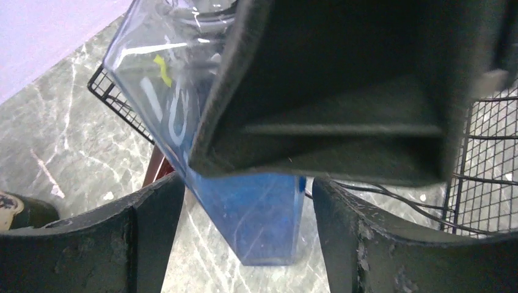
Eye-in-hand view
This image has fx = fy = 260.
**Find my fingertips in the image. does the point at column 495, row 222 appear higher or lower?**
Lower.

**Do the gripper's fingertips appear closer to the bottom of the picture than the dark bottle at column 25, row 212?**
No.

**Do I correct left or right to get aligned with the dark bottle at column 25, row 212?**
Left.

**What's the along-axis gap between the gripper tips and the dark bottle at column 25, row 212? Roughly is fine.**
About 0.05m.

